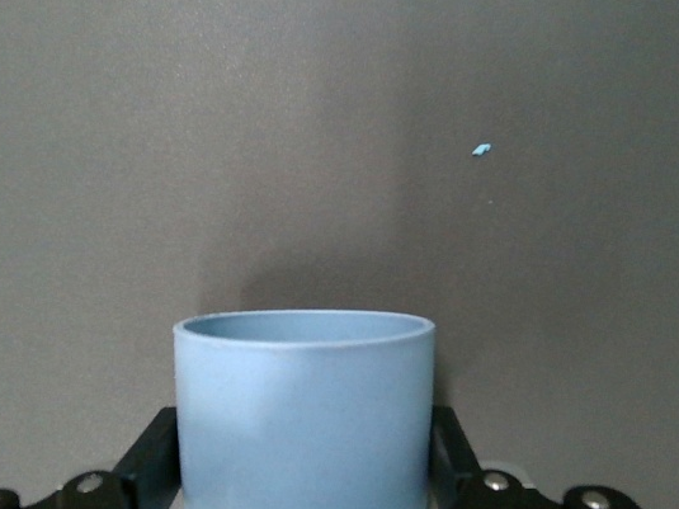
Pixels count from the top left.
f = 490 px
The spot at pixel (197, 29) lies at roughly 19 centimetres from the camera.
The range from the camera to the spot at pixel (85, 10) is 19 centimetres.
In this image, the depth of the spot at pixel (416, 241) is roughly 19 centimetres.
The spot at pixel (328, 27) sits 19 centimetres from the camera.
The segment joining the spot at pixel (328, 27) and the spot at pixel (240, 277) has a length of 10 centimetres.
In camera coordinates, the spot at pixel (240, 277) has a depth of 18 centimetres.
